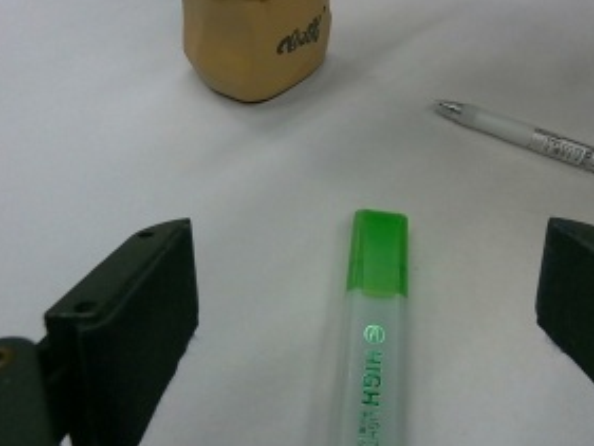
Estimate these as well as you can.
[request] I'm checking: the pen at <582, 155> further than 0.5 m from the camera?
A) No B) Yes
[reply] A)
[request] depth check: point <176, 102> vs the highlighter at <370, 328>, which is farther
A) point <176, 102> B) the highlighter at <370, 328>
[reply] A)
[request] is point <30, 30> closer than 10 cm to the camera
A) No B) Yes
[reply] A)
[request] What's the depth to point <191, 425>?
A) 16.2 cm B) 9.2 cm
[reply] A)
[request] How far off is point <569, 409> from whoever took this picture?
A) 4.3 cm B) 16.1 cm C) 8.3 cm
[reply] B)
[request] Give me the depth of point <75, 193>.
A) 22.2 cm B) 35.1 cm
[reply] A)
